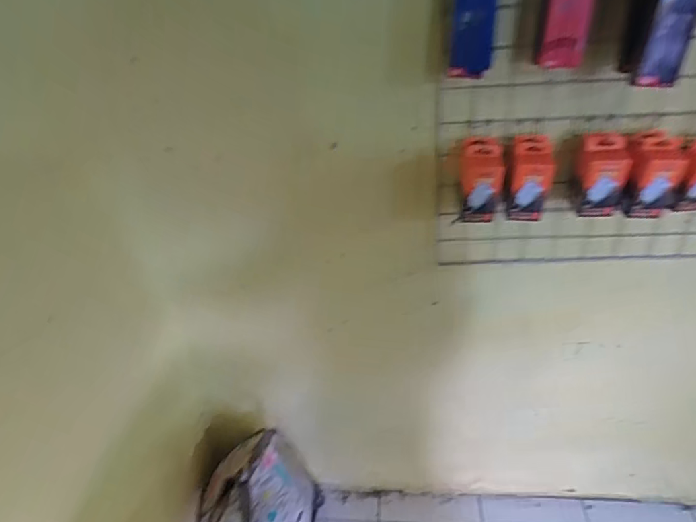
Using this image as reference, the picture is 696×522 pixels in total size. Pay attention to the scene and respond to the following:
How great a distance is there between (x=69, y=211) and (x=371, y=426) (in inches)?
35.92

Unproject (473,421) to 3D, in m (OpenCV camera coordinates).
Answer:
(0.324, 0.413, 1.231)

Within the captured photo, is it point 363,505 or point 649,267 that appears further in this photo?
point 363,505

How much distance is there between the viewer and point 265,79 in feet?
2.38

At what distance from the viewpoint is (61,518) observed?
916 mm

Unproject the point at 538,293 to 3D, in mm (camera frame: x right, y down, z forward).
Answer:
(399, 68, 998)

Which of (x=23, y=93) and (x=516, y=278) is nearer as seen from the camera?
(x=23, y=93)

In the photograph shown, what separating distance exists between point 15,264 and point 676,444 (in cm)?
155.6

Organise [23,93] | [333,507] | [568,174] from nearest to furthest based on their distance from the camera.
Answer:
[23,93]
[568,174]
[333,507]

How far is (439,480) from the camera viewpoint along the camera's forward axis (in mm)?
1402

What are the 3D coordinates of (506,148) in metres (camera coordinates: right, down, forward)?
(0.256, -0.181, 0.769)

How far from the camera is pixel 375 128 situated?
0.99 metres

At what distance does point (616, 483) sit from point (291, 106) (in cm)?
133.4

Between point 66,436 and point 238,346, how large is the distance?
370 mm

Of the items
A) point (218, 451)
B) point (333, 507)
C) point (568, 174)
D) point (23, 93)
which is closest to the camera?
point (23, 93)

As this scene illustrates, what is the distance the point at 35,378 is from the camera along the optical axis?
2.974ft

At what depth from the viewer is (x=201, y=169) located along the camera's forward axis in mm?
853

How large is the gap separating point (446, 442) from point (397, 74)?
981mm

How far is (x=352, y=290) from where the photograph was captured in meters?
1.00

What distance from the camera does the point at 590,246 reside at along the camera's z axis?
2.992ft

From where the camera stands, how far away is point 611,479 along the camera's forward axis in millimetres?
1329

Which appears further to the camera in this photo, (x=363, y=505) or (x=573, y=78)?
(x=363, y=505)

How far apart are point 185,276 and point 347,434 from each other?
2.215 feet
